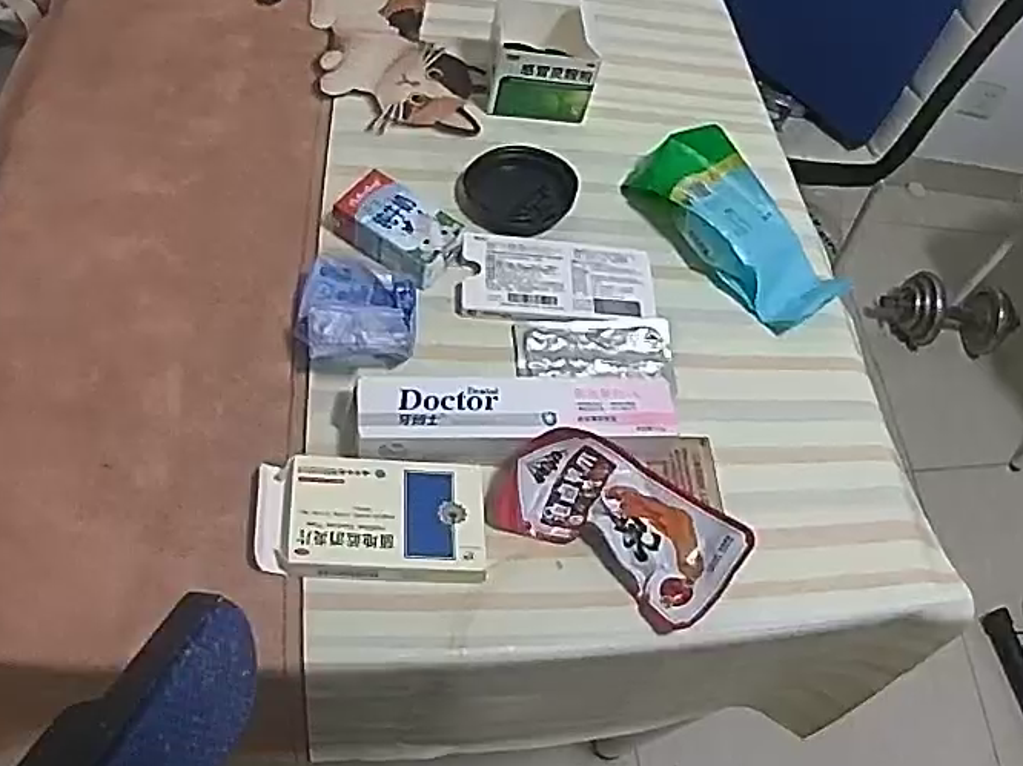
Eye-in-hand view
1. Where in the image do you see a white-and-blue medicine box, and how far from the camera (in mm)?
x=375, y=519, 557 mm
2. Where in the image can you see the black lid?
x=521, y=184
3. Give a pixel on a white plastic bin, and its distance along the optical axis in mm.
not in view
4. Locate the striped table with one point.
x=787, y=511
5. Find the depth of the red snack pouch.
606 mm
